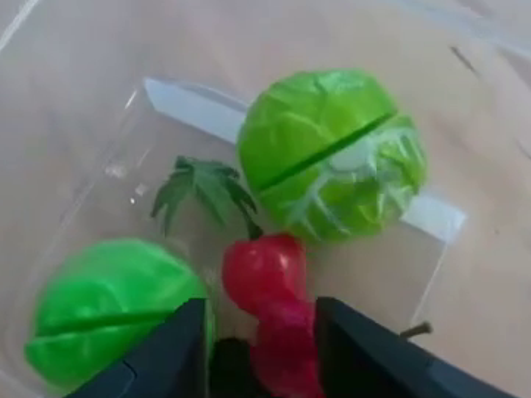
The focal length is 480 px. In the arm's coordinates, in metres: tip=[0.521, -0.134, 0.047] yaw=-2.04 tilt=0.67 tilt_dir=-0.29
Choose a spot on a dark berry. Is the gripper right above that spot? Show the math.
Dark berry: at (241, 391)
Spot straight below the gripper: (269, 325)
Gap right in the picture ≈ -0.008 m
Gap up in the picture ≈ -0.017 m
Picture right, in the arm's axes = (cos(yaw), sin(yaw)) = (cos(-2.04), sin(-2.04)) = (-0.452, -0.892)
Picture up, in the arm's axes = (-sin(yaw), cos(yaw)) = (0.892, -0.452)
Move = gap right × picture right + gap up × picture up = -0.008 × (-0.452, -0.892) + (-0.017) × (0.892, -0.452) = (-0.012, 0.015) m
New position = tip + move = (0.521, -0.134) + (-0.012, 0.015) = (0.509, -0.119) m
Distance to move = √((-0.012)² + 0.015²) = 0.019 m
Lined up (within 0.02 m)? 0.019 < 0.02, so yes
